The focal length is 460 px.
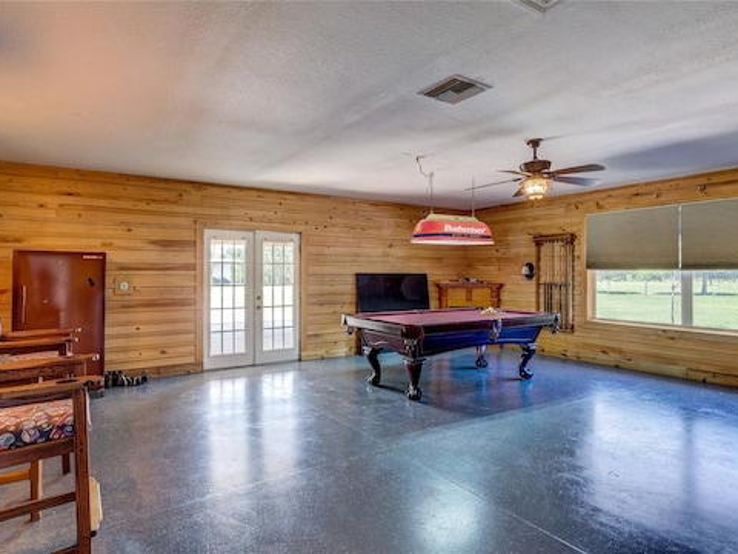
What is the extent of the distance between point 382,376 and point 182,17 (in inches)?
184

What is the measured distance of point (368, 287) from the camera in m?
7.66

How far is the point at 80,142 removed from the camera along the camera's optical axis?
4136 mm

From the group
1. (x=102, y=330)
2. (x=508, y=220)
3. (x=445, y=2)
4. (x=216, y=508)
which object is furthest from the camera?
(x=508, y=220)

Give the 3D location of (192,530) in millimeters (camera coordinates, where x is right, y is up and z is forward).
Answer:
(-945, -1352, 2379)

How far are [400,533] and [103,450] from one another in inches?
94.0

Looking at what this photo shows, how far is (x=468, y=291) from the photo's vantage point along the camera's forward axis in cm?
854

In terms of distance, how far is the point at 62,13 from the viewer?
2.08 metres

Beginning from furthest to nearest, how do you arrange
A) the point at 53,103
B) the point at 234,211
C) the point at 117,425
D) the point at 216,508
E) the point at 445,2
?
the point at 234,211
the point at 117,425
the point at 53,103
the point at 216,508
the point at 445,2

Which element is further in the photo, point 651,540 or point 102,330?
point 102,330

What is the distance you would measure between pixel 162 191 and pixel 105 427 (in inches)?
123

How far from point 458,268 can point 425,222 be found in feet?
13.6

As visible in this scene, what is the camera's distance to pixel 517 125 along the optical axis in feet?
12.8

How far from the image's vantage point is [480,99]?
3307 millimetres

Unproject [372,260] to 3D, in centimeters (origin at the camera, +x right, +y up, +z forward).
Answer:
(5, 28, 783)

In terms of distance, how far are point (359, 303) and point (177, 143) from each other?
4.10m

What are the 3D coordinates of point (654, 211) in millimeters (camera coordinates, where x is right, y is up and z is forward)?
(3811, 878, 6418)

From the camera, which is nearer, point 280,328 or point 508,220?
point 280,328

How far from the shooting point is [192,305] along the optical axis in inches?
237

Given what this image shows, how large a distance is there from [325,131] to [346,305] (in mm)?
3939

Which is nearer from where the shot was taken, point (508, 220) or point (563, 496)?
point (563, 496)

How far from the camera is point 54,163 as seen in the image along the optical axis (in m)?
4.94

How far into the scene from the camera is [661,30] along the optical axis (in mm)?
2450
